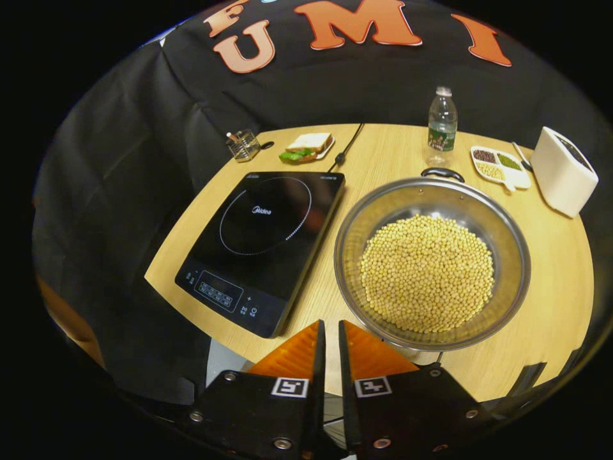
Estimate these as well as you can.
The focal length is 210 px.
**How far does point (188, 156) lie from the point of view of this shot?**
35.2 inches.

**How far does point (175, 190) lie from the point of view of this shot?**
33.0 inches.

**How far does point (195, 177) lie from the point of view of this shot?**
36.3 inches.

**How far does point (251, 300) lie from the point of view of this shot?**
11.2 inches.

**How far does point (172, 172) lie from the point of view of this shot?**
32.5 inches.

